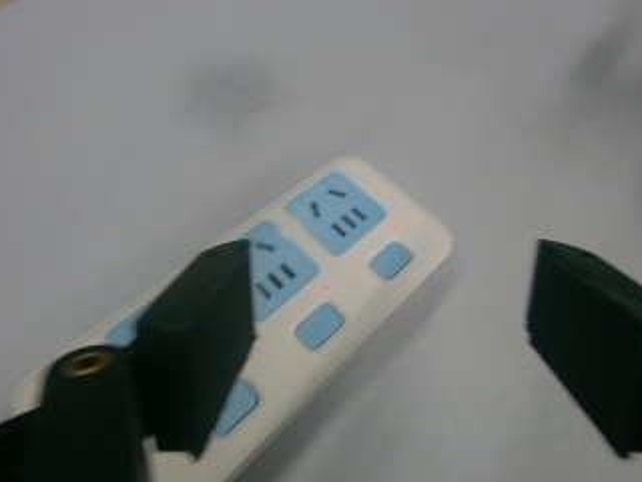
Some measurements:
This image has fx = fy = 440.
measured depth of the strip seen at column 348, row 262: 18.1 centimeters.
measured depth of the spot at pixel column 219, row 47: 28.9 centimeters.
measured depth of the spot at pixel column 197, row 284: 8.1 centimeters.
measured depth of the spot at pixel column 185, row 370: 6.8 centimeters.
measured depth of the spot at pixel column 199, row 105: 26.2 centimeters.
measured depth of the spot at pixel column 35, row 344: 18.8 centimeters.
